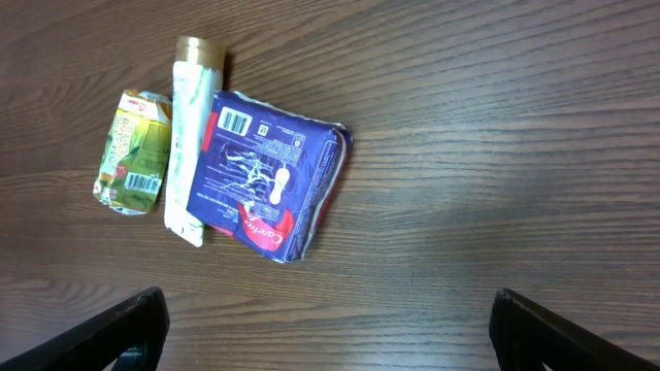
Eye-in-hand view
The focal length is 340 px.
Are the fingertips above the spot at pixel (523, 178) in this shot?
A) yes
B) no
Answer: B
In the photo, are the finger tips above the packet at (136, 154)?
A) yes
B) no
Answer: B
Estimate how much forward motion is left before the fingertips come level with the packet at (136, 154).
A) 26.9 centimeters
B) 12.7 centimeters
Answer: A
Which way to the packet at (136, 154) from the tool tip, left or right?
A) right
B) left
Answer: B
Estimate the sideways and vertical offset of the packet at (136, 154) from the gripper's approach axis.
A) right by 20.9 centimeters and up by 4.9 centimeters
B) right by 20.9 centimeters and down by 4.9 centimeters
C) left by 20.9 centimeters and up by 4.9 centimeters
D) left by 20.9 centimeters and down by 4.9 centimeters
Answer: D
